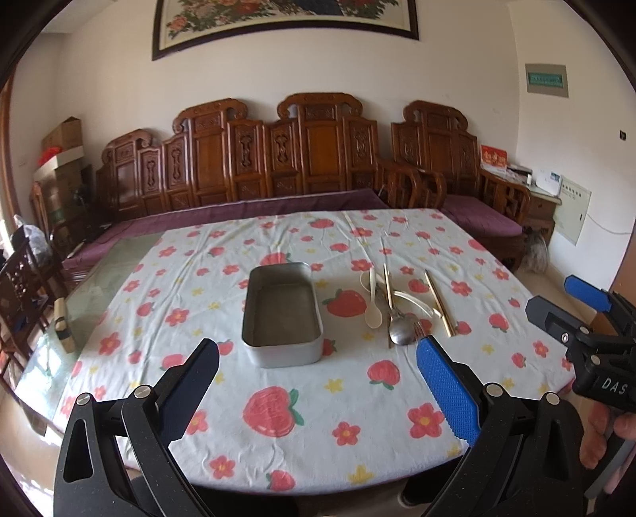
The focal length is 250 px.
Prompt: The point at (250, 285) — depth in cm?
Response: Approximately 44.7 cm.

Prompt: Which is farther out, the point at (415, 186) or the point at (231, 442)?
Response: The point at (415, 186).

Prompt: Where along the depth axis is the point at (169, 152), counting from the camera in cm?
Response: Approximately 125.3 cm.

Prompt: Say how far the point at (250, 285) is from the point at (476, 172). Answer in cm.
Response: Approximately 176.2 cm.

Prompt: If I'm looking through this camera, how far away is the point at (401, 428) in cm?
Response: Approximately 25.9 cm.

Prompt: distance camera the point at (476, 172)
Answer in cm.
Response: Approximately 139.9 cm.

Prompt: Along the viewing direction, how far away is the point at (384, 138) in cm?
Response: Approximately 137.7 cm.

